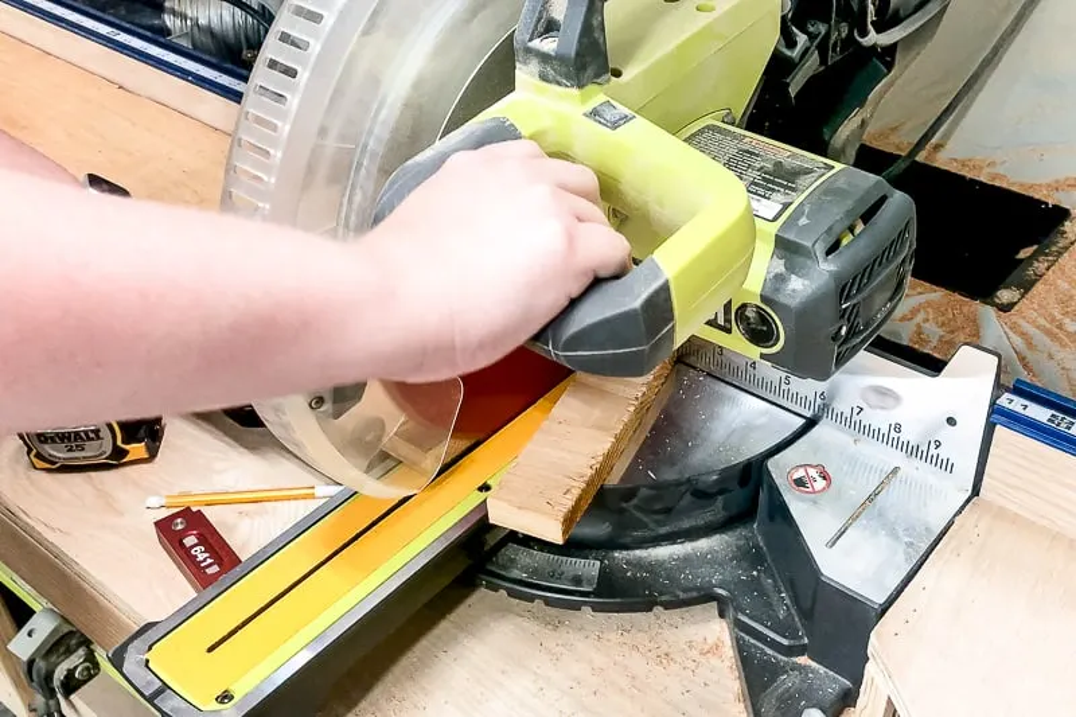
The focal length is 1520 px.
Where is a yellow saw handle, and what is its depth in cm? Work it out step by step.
Pixel: (635, 190)
Edges: (498, 104), (713, 314)
Size in the image = sqrt((713 - 498)**2 + (314 - 104)**2) = 301 px
True size ~ 14.8 cm
Depth = focal length * true size / size in the image = 1520 * 14.8 / 301 = 74.7 cm
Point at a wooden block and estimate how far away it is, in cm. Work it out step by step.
Pixel: (576, 452)
Edges: (507, 527), (669, 361)
Size in the image = sqrt((669 - 507)**2 + (527 - 361)**2) = 232 px
True size ~ 14.1 cm
Depth = focal length * true size / size in the image = 1520 * 14.1 / 232 = 92.4 cm
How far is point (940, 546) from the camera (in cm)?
88.5
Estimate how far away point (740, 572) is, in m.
0.93
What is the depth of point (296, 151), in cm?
79.2
